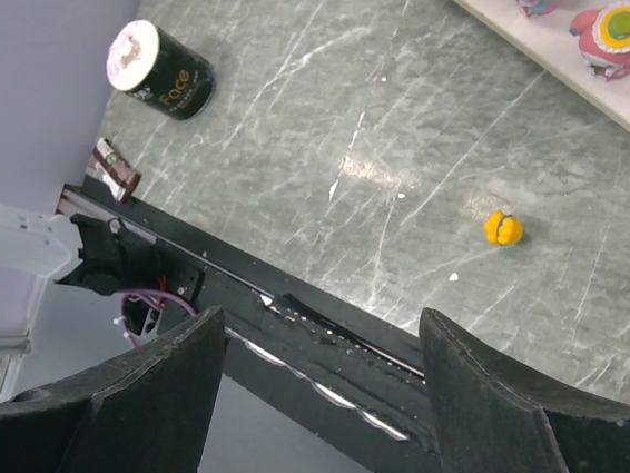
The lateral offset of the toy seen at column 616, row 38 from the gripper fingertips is 19.3 cm to the right.
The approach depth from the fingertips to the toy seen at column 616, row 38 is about 22.6 cm.
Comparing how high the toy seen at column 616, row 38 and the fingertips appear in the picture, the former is higher.
